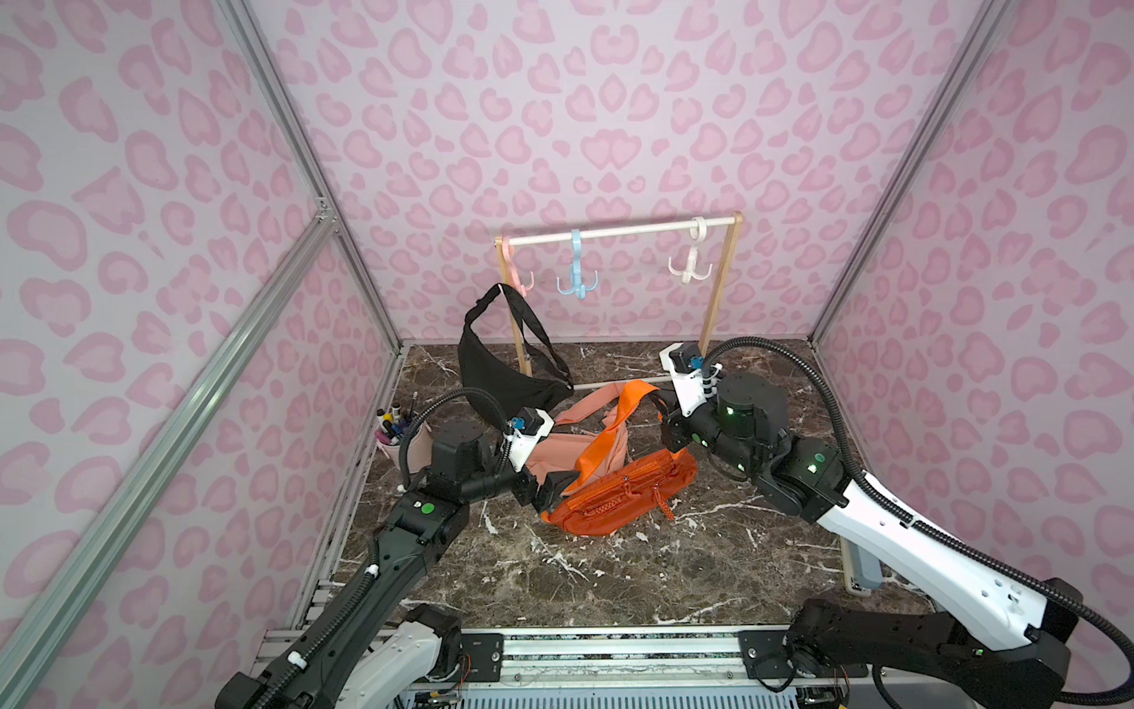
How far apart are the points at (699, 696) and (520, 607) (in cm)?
33.1
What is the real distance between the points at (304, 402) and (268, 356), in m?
0.13
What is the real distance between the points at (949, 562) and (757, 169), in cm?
78.6
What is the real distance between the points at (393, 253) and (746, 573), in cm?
103.8
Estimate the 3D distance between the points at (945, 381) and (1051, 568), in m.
0.33
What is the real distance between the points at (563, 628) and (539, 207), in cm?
84.8
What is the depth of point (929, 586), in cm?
43.1
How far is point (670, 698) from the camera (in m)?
0.71
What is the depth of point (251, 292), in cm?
76.1
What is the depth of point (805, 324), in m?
1.24
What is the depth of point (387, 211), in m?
0.98
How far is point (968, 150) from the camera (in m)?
0.78
